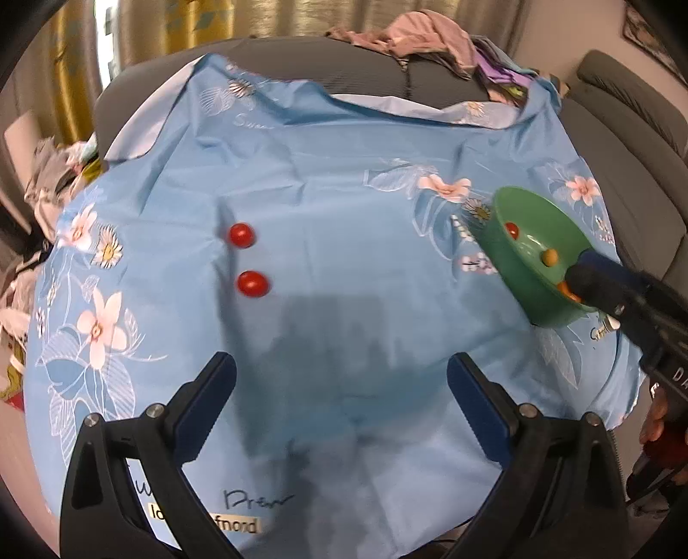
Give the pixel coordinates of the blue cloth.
(344, 181)

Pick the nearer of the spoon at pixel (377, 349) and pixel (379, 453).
spoon not visible

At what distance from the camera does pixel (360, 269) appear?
25.6 cm

